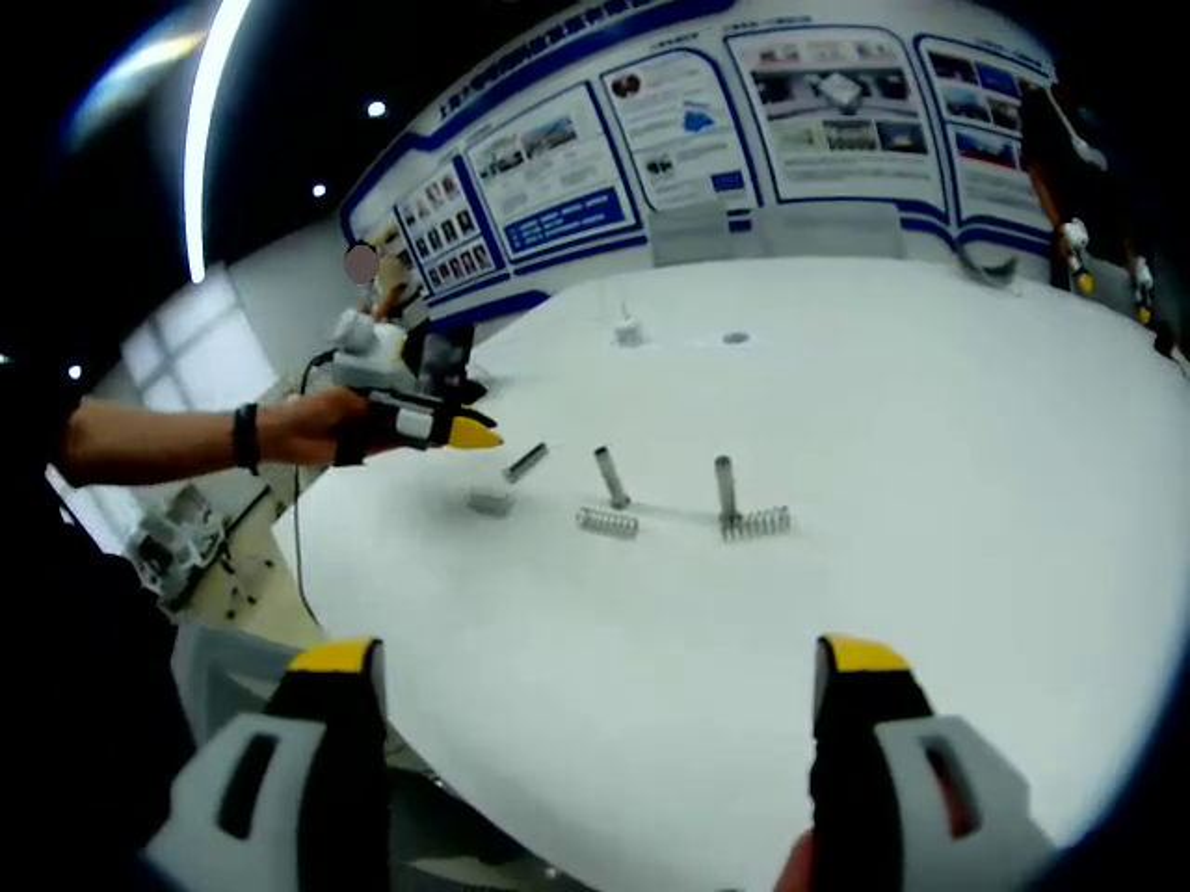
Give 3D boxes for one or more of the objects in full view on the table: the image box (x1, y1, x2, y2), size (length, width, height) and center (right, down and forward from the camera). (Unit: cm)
metal cylindrical rod: [714, 455, 740, 522]; [1.2, 0.7, 5.6]; [9.2, 3.4, 26.1] cm

